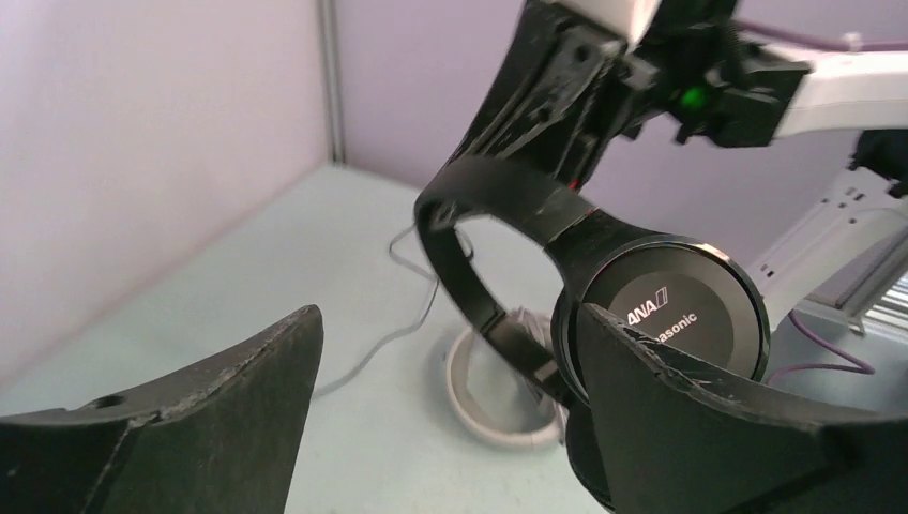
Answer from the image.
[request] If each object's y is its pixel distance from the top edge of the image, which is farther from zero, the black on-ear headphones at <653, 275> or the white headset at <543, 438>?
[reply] The white headset
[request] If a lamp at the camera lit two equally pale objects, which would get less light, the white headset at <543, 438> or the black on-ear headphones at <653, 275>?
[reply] The white headset
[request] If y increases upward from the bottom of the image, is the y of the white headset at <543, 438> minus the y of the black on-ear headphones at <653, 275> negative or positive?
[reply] Negative
